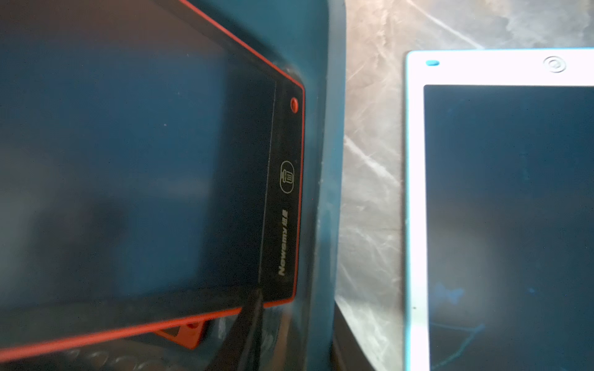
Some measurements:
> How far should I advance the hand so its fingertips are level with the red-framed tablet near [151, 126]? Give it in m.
roughly 0.04 m
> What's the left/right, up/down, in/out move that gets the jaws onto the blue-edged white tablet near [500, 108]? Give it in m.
0.14 m to the right; 0.07 m up; 0.09 m forward
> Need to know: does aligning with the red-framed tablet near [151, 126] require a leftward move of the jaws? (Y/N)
Y
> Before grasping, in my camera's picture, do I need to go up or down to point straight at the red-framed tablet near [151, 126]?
up
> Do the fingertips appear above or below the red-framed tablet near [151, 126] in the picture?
below
